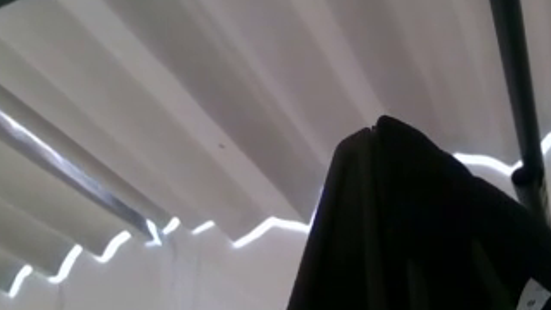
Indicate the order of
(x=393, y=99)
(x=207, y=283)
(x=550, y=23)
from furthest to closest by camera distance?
(x=207, y=283)
(x=393, y=99)
(x=550, y=23)

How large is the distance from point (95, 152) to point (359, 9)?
822 mm

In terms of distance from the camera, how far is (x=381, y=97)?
4.303 feet

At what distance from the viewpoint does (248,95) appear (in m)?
1.355

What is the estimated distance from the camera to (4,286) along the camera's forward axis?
1.942 meters

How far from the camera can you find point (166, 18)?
3.800 ft

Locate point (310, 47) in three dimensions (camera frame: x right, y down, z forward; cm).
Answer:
(7.9, -23.1, 120.4)

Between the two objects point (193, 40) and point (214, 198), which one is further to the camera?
point (214, 198)

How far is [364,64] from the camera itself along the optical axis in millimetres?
1246

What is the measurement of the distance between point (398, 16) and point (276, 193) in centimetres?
65.8

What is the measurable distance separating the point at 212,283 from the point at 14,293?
758mm

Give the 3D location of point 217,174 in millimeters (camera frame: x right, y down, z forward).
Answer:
(-157, 57, 1606)

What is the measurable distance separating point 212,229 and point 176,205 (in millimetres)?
130

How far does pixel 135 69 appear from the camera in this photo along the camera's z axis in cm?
129.2

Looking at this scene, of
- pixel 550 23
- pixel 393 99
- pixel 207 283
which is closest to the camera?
pixel 550 23

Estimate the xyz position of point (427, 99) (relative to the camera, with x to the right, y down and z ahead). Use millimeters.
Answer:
(375, -137, 1338)

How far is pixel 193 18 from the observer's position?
1162mm

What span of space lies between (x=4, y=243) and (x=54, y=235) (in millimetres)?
156

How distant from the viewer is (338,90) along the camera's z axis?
131.7cm

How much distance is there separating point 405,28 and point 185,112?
0.571 metres

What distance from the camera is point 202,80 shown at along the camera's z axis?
1298 millimetres

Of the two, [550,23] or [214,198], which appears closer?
[550,23]

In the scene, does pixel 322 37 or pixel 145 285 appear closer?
pixel 322 37
